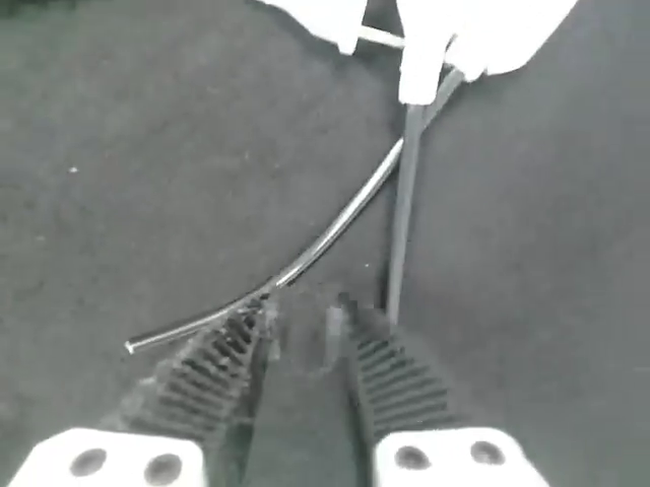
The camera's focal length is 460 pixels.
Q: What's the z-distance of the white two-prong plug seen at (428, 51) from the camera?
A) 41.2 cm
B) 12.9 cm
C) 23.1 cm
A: B
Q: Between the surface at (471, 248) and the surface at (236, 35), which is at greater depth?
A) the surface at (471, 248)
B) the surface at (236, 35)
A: A
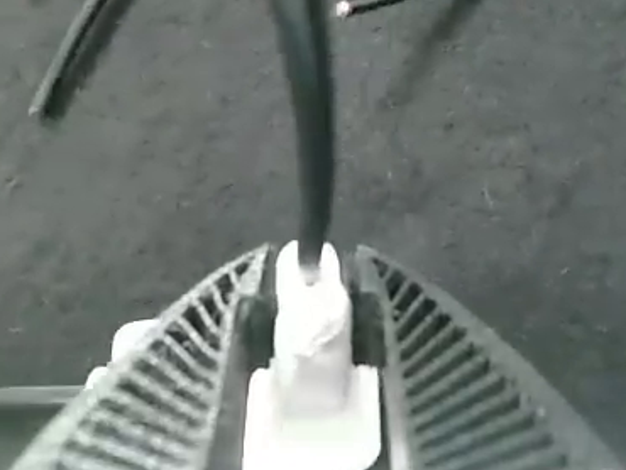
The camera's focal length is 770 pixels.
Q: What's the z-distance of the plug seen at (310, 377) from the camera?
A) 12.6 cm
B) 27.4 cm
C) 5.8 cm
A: A
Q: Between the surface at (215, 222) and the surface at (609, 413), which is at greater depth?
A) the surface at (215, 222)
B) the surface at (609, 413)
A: A
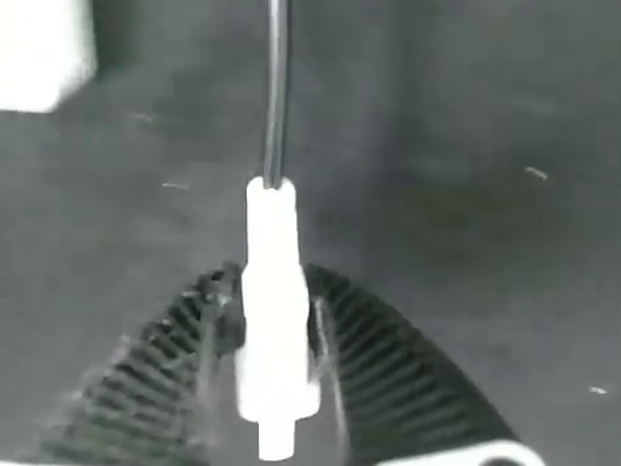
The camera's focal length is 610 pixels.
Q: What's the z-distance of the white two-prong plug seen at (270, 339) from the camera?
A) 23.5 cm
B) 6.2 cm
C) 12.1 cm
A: C
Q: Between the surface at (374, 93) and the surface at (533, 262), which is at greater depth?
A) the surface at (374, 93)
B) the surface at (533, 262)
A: B
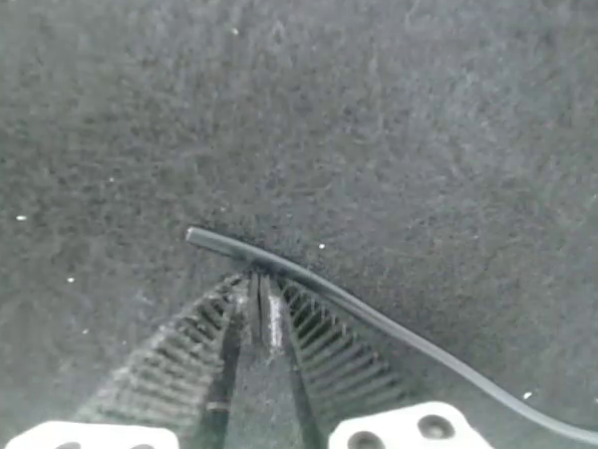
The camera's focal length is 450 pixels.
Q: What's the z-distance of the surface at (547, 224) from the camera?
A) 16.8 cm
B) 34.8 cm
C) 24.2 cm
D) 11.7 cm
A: D
